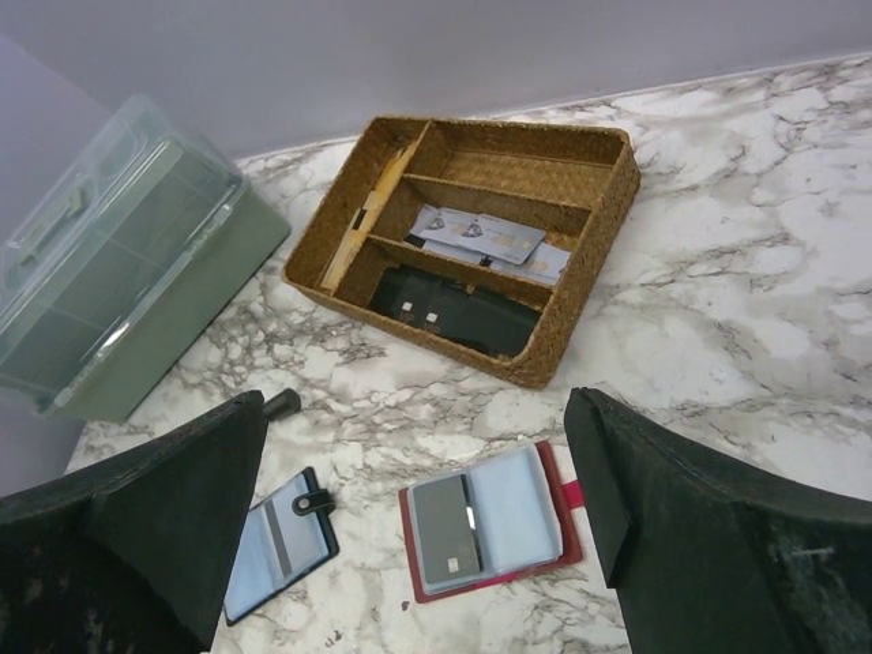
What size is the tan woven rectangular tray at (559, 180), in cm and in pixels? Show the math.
Real span ≈ 26.4 cm
Opposite edges: (412, 341), (505, 123)
Apparent span = √((505 − 412)² + (341 − 123)²) = 237 px
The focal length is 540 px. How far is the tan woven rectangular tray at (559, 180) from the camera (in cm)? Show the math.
Distance from the camera = focal length × real span ÷ apparent span = 540 × 26.4 ÷ 237 = 60.2 cm
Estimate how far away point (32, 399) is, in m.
0.689
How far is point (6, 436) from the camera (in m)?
0.800
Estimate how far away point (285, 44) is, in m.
0.661
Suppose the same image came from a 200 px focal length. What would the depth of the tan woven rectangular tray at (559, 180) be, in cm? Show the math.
Distance from the camera = focal length × real span ÷ apparent span = 200 × 26.4 ÷ 237 = 22.3 cm
